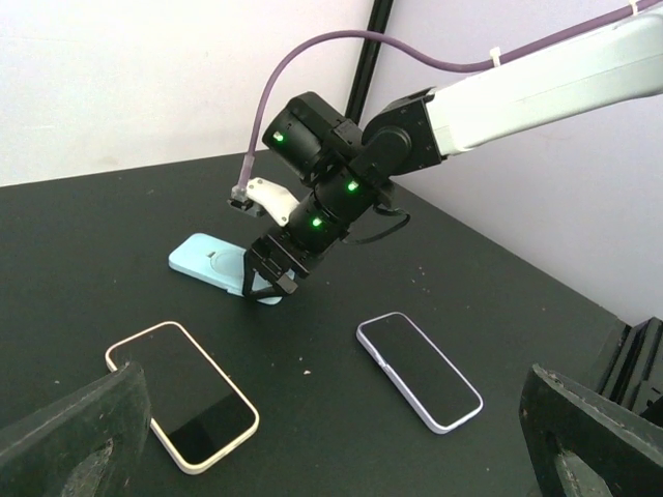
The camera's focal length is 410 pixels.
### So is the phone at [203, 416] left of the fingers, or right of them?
left

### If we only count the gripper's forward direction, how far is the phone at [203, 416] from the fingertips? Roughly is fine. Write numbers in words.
eighteen centimetres

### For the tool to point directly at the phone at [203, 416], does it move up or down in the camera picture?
down

